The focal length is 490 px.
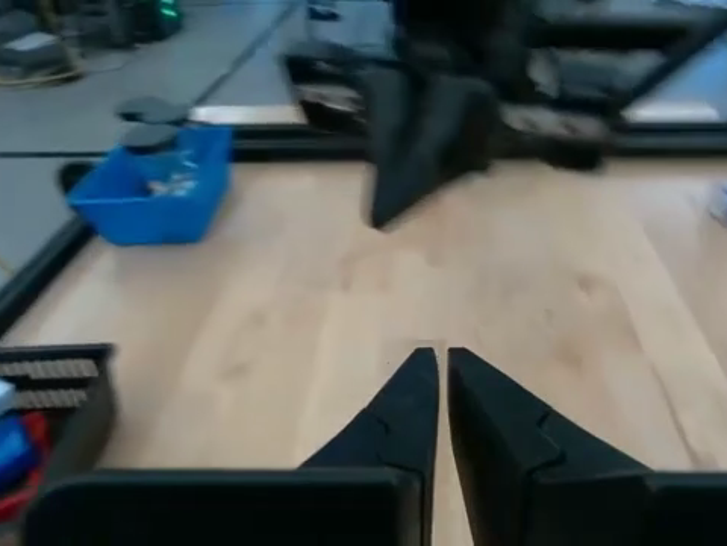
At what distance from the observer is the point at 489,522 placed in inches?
2.93

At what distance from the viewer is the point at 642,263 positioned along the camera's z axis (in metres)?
0.403

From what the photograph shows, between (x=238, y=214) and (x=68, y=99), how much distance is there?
3293mm

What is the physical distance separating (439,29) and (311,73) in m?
0.076

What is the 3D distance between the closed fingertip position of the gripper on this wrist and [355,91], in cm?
20.4

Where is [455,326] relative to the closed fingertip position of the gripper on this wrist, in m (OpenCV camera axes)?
(0.053, 0.020, 0.258)

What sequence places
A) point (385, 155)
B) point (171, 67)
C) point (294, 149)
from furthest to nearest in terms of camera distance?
point (171, 67)
point (294, 149)
point (385, 155)

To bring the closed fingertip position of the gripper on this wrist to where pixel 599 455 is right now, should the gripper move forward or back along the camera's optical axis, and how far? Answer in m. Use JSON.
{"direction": "back", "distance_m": 0.050}

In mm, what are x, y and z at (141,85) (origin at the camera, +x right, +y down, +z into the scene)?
(-1426, -1207, 3250)

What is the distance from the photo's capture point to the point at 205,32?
4.115 meters

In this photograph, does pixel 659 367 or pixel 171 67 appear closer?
pixel 659 367

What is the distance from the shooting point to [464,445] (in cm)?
8.8

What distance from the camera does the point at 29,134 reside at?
2.770m

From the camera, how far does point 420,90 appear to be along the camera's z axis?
25.0 cm

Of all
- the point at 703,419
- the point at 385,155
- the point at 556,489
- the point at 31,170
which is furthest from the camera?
the point at 31,170

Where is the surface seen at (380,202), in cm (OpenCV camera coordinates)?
(0.8, -3.2, 22.6)

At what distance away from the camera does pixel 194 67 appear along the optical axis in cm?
344.9

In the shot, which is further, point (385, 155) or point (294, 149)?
point (294, 149)

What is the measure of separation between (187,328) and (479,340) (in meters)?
0.225

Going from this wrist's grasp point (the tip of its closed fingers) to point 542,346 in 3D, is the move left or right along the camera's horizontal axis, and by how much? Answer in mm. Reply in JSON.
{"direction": "right", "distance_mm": 112}

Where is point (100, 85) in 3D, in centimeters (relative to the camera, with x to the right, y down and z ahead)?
(-171.0, -122.2, 330.1)

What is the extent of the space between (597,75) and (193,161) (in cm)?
39.2

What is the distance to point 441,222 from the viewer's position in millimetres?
472

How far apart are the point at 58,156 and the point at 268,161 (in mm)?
2452

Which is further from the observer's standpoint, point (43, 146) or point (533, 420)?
point (43, 146)

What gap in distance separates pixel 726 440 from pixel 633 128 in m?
0.399

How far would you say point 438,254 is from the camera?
43.5cm
